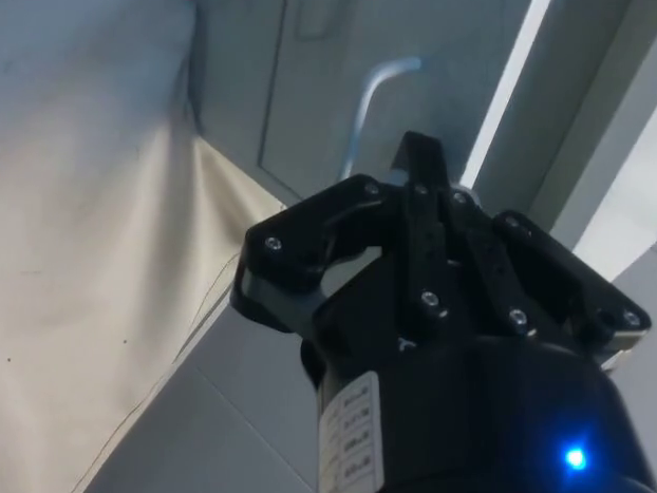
What distance separates the spot at pixel 135,40 from the camera? Answer in a sentence.
The depth is 480 mm.

Say which is more distant from the camera: the spot at pixel 0,120 or the spot at pixel 239,246. Answer in a sentence.
The spot at pixel 239,246, it's more distant.

i need the depth for the spot at pixel 89,149
Tell me briefly.
Maybe 507 mm.

Give an estimate of the distance between the spot at pixel 239,246 and the spot at pixel 164,352. Tell me briefly.
About 149 mm, straight-line.

Camera distance of the spot at pixel 56,302? Answer in a sentence.
The camera is 577 mm from the spot at pixel 56,302.

What's the distance to the spot at pixel 177,317 from the camera position? Tell me briefly.
Close to 714 mm.

What distance separates the spot at pixel 177,317 from the spot at pixel 135,40? Tell me briefly.
About 329 mm apart.

